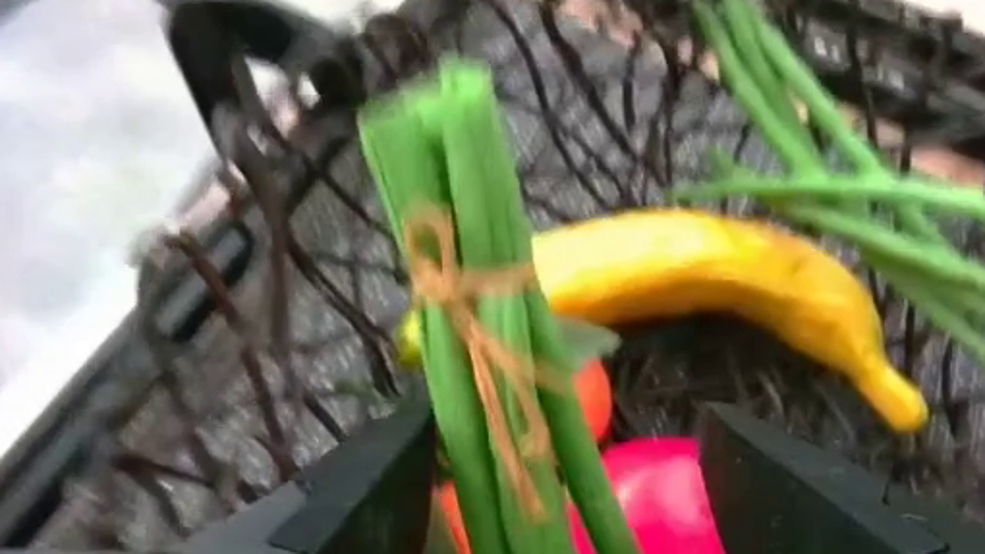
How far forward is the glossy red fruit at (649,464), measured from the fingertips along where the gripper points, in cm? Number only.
5

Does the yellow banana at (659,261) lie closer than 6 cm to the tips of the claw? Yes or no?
no

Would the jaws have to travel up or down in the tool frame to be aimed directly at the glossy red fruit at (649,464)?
down

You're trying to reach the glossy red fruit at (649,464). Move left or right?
right

